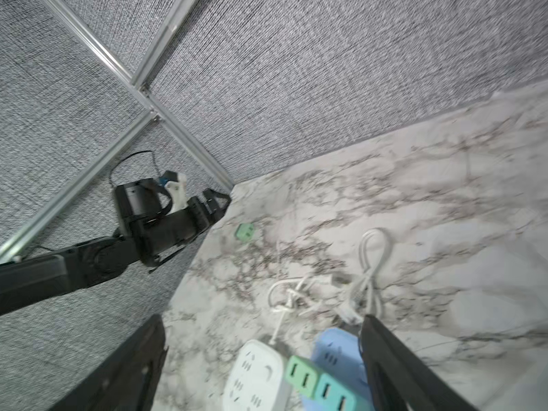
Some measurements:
The mint green plug at [302, 373] lies roughly 21.7cm from the fingertips.
